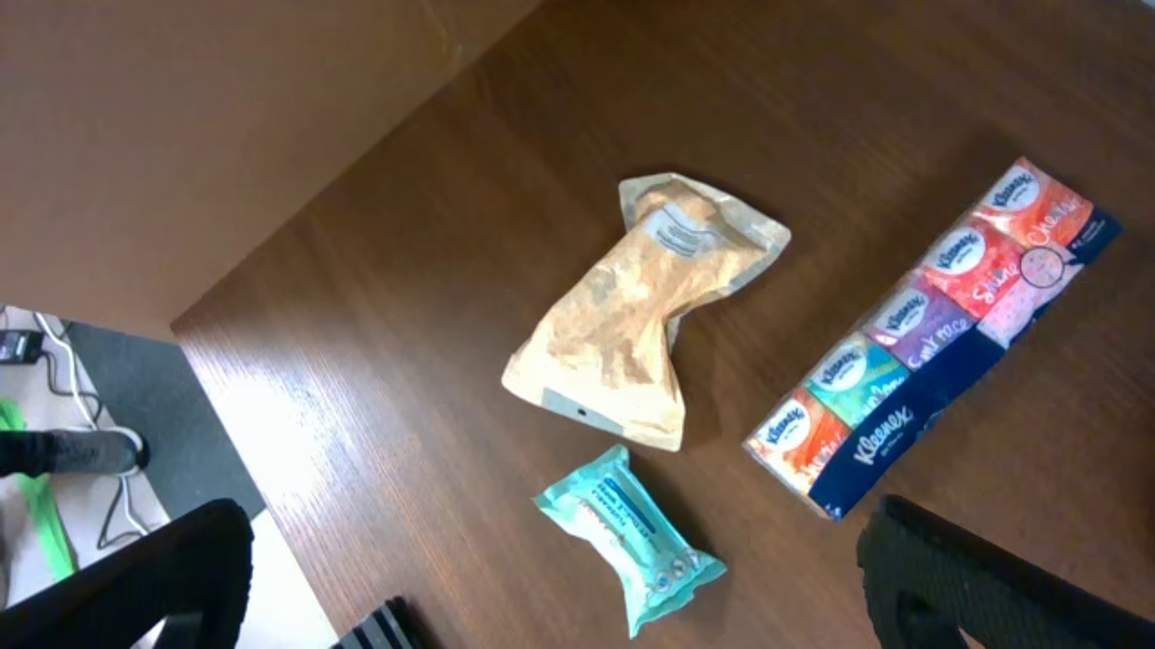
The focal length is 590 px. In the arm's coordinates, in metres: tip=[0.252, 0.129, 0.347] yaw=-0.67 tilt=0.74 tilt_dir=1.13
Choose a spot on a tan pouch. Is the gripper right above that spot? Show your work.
Tan pouch: pixel (591, 370)
Where the gripper would land: (674, 494)
Gap right in the image ≈ -0.058 m
Gap up in the image ≈ 0.091 m
Image right, in the arm's axes = (cos(yaw), sin(yaw)) = (cos(-0.67), sin(-0.67)) = (0.784, -0.621)
Image up, in the arm's axes = (-sin(yaw), cos(yaw)) = (0.621, 0.784)
Move = gap right × image right + gap up × image up = -0.058 × (0.784, -0.621) + 0.091 × (0.621, 0.784) = (0.011, 0.107) m
Target = tip + move = (0.252, 0.129) + (0.011, 0.107) = (0.263, 0.236) m
Distance to move = √(0.011² + 0.107²) = 0.108 m
Lined up (within 0.02 m)? 0.108 ≥ 0.02, so no
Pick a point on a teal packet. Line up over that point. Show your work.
Teal packet: pixel (596, 503)
Where the gripper would land: (674, 494)
Gap right in the image ≈ -0.052 m
Gap up in the image ≈ -0.007 m
Image right, in the arm's axes = (cos(yaw), sin(yaw)) = (cos(-0.67), sin(-0.67)) = (0.784, -0.621)
Image up, in the arm's axes = (-sin(yaw), cos(yaw)) = (0.621, 0.784)
Move = gap right × image right + gap up × image up = -0.052 × (0.784, -0.621) + (-0.007) × (0.621, 0.784) = (-0.045, 0.027) m
Target = tip + move = (0.252, 0.129) + (-0.045, 0.027) = (0.207, 0.156) m
Distance to move = √((-0.045)² + 0.027²) = 0.052 m
Lined up before moving (within 0.02 m)? 0.052 ≥ 0.02, so no
